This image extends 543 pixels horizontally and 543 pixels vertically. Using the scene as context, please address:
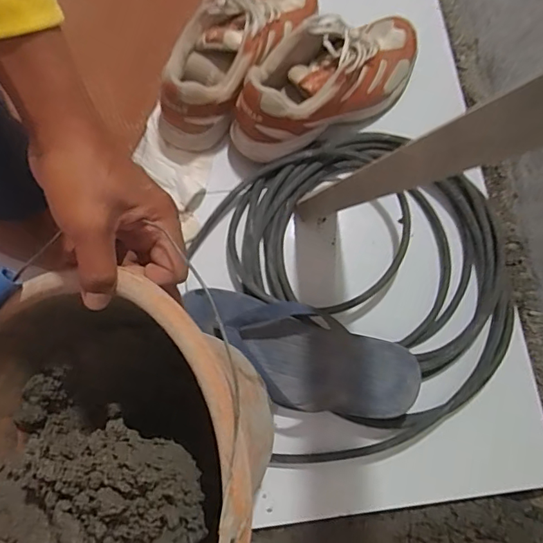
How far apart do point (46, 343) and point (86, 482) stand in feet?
0.513

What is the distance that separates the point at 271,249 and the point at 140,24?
1.365ft

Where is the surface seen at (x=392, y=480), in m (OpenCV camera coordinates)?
(0.137, 0.236, 0.557)

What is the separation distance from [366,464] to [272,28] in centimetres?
53.6

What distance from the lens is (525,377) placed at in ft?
1.943

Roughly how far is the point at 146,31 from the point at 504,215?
0.581 metres

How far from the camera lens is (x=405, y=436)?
1.819ft

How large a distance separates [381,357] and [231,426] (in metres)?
0.273

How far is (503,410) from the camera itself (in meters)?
0.587

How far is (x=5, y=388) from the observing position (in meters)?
0.416

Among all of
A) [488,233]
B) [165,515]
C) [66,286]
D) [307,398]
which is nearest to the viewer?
[165,515]

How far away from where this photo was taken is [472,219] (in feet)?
2.010

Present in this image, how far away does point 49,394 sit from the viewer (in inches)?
17.17

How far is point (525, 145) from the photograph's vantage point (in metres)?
0.194

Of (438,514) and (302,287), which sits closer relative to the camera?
(438,514)

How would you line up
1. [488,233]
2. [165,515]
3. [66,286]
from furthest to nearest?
[488,233], [66,286], [165,515]

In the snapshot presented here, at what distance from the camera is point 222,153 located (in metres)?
0.646

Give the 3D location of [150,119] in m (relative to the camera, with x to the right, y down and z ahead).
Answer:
(-0.160, -0.200, 0.653)

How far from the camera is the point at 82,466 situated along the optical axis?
0.309 metres

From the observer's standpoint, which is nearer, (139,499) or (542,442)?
(139,499)

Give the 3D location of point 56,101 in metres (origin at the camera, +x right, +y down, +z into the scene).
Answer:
(-0.135, -0.106, 0.309)

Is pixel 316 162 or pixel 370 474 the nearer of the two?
pixel 370 474

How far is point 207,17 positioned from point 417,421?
531 millimetres
